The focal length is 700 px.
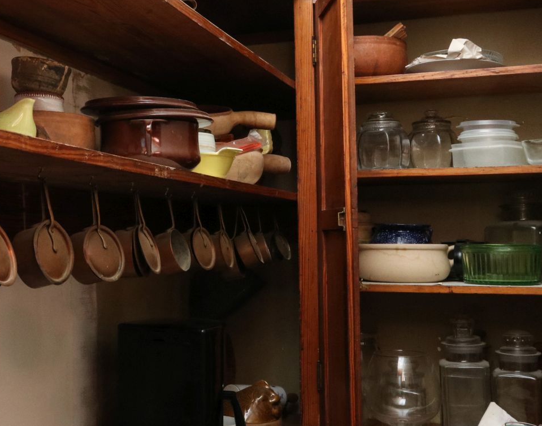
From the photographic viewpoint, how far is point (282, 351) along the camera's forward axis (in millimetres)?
2475

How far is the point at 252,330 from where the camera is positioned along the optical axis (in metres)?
2.51

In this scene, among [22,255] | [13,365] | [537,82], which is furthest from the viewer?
[537,82]

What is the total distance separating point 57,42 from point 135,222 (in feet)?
1.54

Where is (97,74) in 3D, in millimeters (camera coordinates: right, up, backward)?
(-449, 357, -1795)

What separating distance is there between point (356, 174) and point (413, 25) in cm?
82

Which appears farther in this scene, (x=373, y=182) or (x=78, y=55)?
(x=373, y=182)

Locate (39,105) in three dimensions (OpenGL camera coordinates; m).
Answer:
(-0.43, 0.20, -1.28)

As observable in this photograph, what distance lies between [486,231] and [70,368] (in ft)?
4.23

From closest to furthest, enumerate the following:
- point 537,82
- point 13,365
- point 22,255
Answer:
point 22,255, point 13,365, point 537,82

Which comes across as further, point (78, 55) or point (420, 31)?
point (420, 31)

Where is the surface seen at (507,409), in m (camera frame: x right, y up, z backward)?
(0.68, -0.57, -2.07)

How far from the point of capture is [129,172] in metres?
1.26

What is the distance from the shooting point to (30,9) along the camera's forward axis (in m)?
1.36

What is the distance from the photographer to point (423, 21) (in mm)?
2340

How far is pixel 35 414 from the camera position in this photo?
156 centimetres

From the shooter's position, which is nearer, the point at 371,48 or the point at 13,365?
the point at 13,365

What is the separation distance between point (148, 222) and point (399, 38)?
94 cm

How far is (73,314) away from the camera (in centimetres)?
172

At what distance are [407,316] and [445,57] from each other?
0.86 meters

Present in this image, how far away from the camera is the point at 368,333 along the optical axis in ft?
7.57

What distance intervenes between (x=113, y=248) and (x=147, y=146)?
21 cm

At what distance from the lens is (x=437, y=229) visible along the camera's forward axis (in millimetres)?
2336
